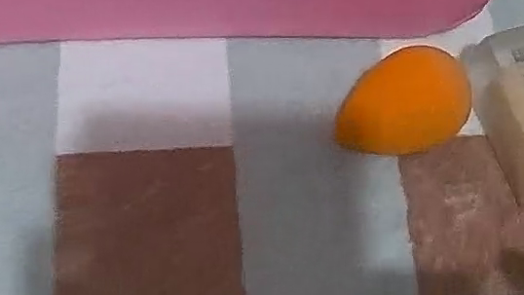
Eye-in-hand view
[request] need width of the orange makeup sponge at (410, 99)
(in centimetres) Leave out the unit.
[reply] 4.7
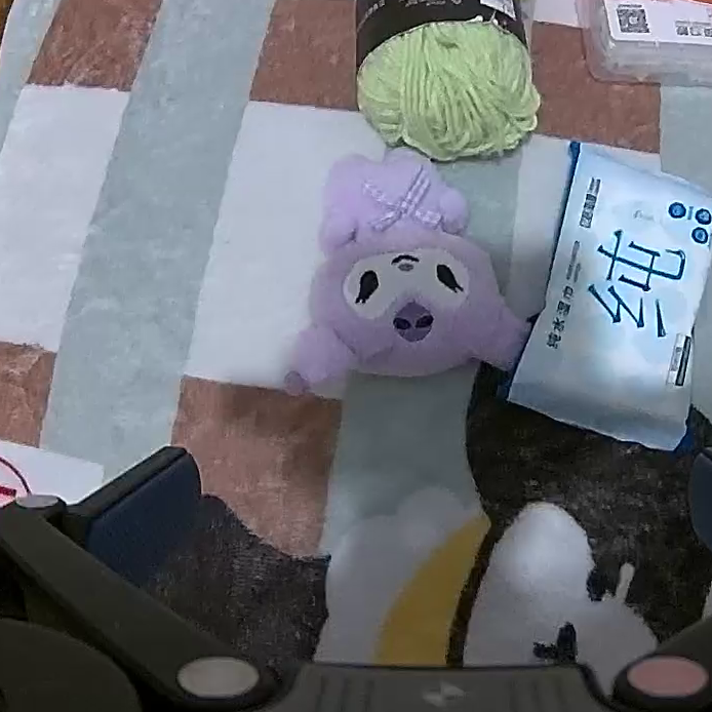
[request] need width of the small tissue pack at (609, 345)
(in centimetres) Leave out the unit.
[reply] 6.4
